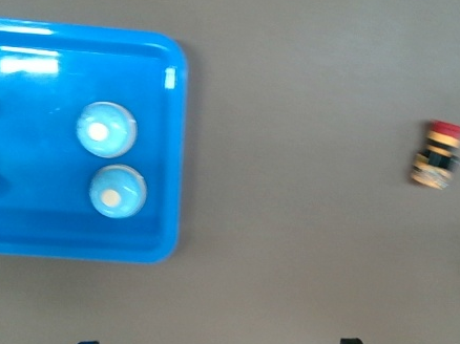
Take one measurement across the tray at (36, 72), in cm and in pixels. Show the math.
Physical size ≈ 26.4 cm
Edge pixels: (35, 255), (50, 23)
Size in pixels = √((50 − 35)² + (255 − 23)²) = 232 px
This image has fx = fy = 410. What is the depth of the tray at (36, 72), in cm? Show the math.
Depth = focal length × physical size ÷ size in pixels = 410 × 26.4 ÷ 232 = 46.7 cm
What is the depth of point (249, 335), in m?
0.551
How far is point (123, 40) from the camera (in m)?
0.430
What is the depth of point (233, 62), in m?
0.472
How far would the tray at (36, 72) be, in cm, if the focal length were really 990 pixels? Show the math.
Depth = focal length × physical size ÷ size in pixels = 990 × 26.4 ÷ 232 = 112.7 cm
